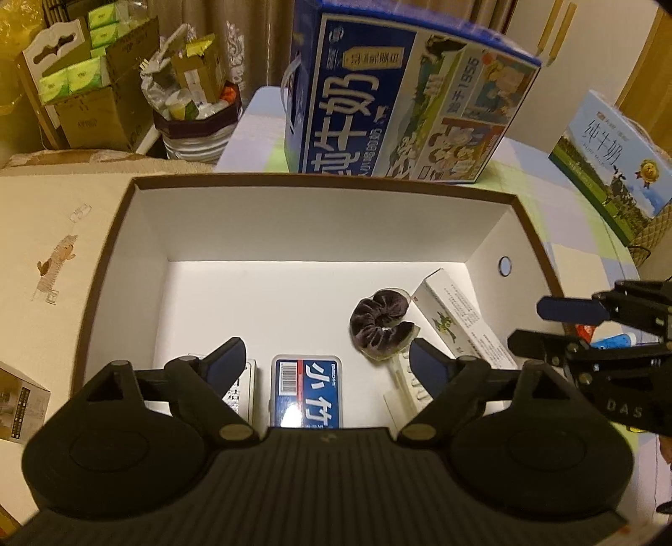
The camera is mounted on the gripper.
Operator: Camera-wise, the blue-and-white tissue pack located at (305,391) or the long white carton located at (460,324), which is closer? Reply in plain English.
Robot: Of the blue-and-white tissue pack located at (305,391) and the long white carton located at (460,324), the camera is closer to the blue-and-white tissue pack.
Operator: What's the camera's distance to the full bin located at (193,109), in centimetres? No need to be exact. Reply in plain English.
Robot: The range from the camera to the full bin located at (193,109) is 81 centimetres.
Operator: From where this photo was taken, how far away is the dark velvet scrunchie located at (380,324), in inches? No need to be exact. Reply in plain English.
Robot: Relative to the camera, the dark velvet scrunchie located at (380,324) sits at a depth of 10 inches.
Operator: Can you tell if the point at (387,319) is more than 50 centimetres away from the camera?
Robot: No.
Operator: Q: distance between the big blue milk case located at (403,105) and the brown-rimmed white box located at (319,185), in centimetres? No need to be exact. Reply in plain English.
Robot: The vector from the big blue milk case located at (403,105) to the brown-rimmed white box located at (319,185) has a length of 15 centimetres.
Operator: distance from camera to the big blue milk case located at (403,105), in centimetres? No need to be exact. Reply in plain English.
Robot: The z-distance from the camera to the big blue milk case located at (403,105) is 29 centimetres.
